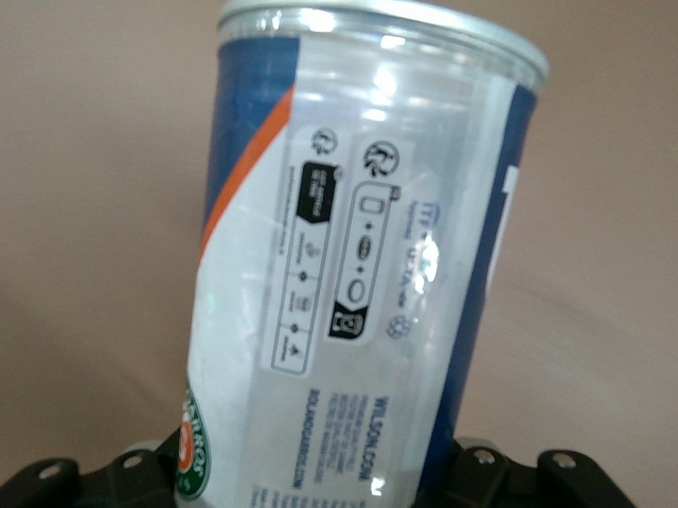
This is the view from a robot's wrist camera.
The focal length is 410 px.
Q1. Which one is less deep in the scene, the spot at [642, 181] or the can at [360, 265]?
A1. the can at [360, 265]

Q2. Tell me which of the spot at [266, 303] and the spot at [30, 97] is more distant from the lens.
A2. the spot at [30, 97]

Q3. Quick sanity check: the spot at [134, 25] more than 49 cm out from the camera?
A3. nope

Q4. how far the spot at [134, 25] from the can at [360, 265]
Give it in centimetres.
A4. about 31.1 cm

